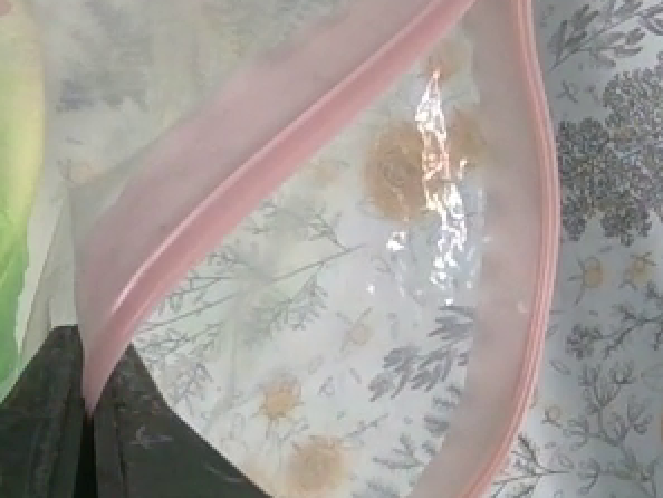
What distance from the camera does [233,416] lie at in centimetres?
42.3

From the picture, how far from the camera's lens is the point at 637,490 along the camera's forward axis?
54.2 centimetres

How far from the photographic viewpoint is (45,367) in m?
0.117

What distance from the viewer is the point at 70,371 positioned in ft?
0.380

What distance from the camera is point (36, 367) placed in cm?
11.8

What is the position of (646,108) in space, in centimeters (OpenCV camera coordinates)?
(15.2, -7.1, 53.1)

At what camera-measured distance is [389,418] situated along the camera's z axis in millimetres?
463

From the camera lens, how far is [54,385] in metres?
0.110

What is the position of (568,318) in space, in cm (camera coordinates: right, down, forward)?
(11.1, 3.4, 51.3)

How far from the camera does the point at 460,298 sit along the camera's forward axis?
0.479m

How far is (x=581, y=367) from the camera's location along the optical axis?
51.9cm

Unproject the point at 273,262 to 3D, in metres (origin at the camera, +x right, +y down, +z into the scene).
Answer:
(-0.028, 0.006, 0.429)
